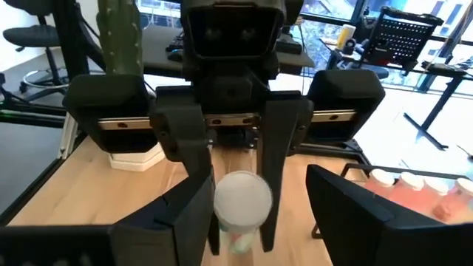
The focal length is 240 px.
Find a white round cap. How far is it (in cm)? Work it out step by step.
Position in the image: (244, 196)
Endpoints: (238, 232), (247, 171)
Apparent size = √((247 - 238)² + (232 - 171)²) = 62 px
Physical size ≈ 2.8 cm
Distance from the camera = focal length · physical size / apparent size = 240 · 2.8 / 62 = 10.8 cm
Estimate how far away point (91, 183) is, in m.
0.480
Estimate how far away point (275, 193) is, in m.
0.141
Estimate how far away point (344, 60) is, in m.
2.138
